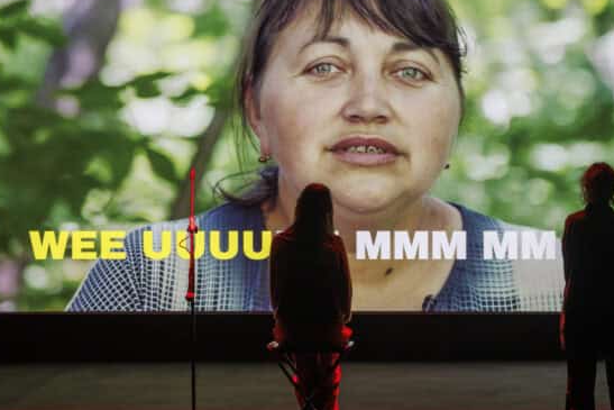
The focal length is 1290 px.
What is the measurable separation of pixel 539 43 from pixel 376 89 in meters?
1.41

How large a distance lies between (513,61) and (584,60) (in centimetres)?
58

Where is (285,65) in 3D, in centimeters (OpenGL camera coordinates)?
(-17, 113, -1042)

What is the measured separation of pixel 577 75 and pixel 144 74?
11.7 ft

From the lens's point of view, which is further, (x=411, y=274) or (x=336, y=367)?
(x=411, y=274)

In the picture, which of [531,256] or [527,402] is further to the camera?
[531,256]

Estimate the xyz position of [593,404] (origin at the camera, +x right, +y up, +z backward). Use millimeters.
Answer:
(1400, -977, -6278)

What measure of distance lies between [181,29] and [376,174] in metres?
2.00

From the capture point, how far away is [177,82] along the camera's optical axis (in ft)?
34.8

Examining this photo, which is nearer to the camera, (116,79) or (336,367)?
(336,367)

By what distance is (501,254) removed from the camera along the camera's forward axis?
1045 centimetres

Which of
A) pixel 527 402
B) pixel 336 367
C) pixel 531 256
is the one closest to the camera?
pixel 336 367

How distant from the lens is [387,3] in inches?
411

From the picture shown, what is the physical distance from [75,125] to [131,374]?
7.02 feet

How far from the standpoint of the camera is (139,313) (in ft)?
35.0

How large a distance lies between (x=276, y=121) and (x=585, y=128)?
99.4 inches

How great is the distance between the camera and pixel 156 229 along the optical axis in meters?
10.6

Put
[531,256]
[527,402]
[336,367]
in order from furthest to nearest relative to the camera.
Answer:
[531,256]
[527,402]
[336,367]

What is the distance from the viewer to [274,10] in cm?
1055

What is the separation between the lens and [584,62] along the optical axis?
34.4 feet

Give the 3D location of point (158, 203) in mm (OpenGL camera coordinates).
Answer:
(-1213, 10, -10558)

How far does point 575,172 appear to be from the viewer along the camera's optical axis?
10.4m

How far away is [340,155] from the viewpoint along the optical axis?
10.4 metres
